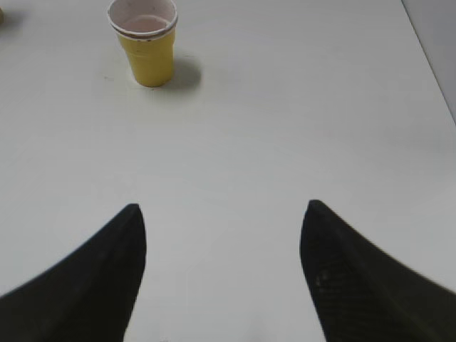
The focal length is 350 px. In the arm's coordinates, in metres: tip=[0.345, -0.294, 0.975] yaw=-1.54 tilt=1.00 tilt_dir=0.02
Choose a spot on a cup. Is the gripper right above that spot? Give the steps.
Cup: at (144, 40)
Where the gripper would land: (219, 319)
Error right in the picture ≈ -0.073 m
Error up in the picture ≈ 0.239 m
Picture right, in the arm's axes = (cos(yaw), sin(yaw)) = (cos(-1.54), sin(-1.54)) = (0.031, -1.000)
Picture up, in the arm's axes = (-sin(yaw), cos(yaw)) = (1.000, 0.031)
Move = error right × picture right + error up × picture up = -0.073 × (0.031, -1.000) + 0.239 × (1.000, 0.031) = (0.237, 0.080) m
New position = tip + move = (0.345, -0.294) + (0.237, 0.080) = (0.582, -0.214) m
Distance to move = √(0.237² + 0.080²) = 0.250 m
Lined up (within 0.02 m)? 0.250 ≥ 0.02, so no
